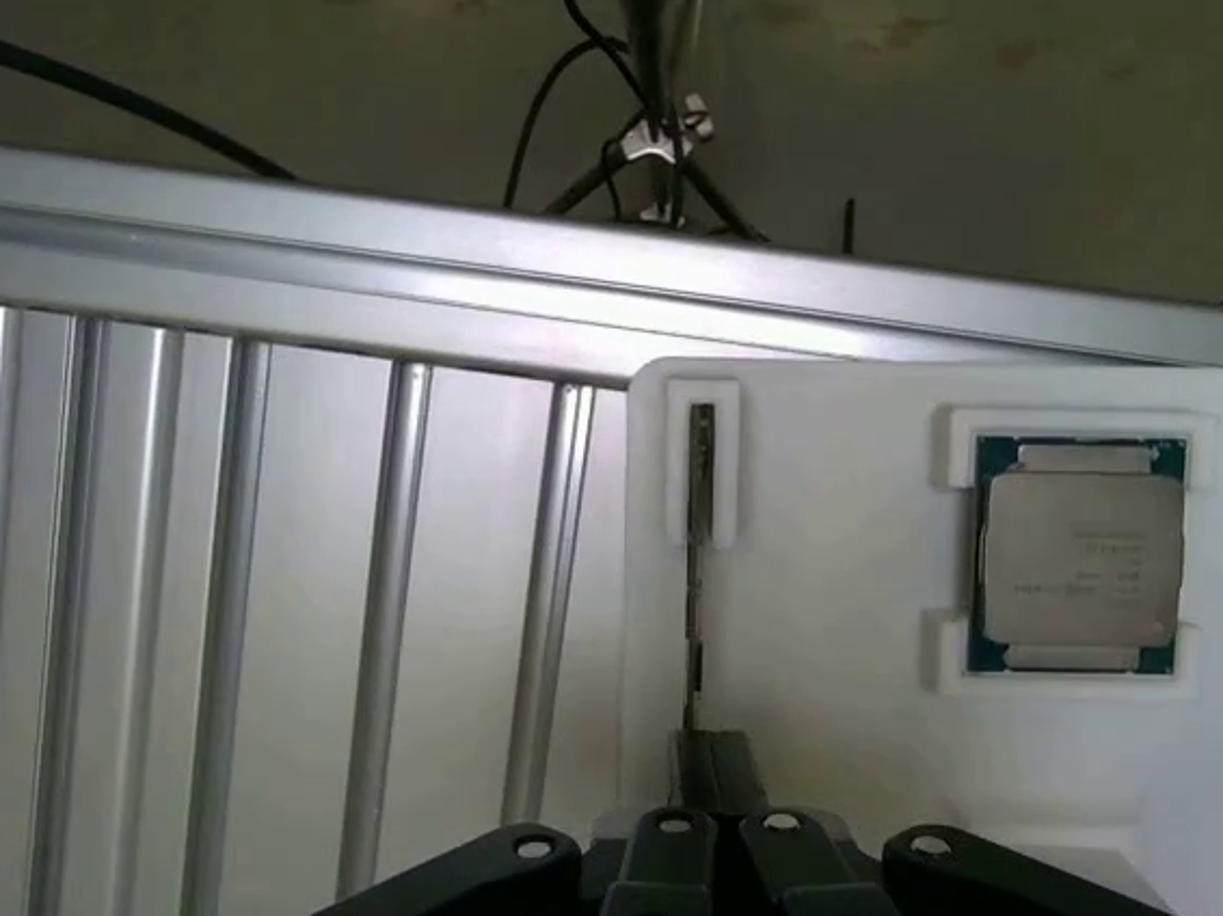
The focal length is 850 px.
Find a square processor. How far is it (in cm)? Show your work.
Location: (1079, 556)
Edges: (1075, 670), (1079, 439)
Size in the image = √((1079 - 1075)² + (670 - 439)²) = 231 px
True size ≈ 5.1 cm
Distance = focal length · true size / size in the image = 850 · 5.1 / 231 = 18.8 cm
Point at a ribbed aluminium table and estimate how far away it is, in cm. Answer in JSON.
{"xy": [284, 562], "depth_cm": 20.8}
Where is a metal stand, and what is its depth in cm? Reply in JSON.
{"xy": [653, 44], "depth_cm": 45.9}
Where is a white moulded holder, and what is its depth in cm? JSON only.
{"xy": [826, 625], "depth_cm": 19.7}
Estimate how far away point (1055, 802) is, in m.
0.20
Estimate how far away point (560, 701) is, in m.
0.21
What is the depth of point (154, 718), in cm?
21.0
